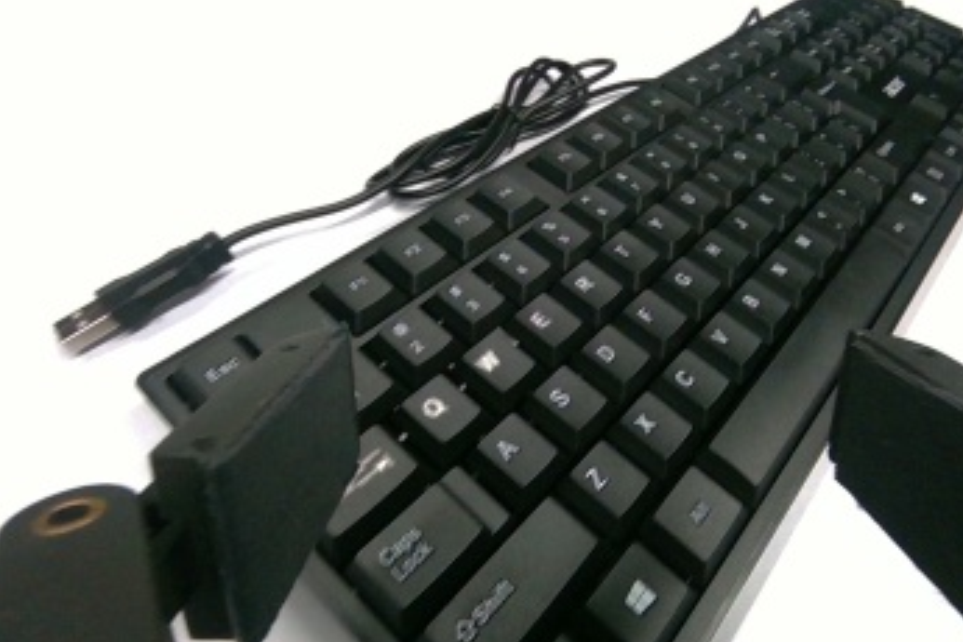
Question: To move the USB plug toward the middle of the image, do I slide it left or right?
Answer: right

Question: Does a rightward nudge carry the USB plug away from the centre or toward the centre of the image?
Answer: toward the centre

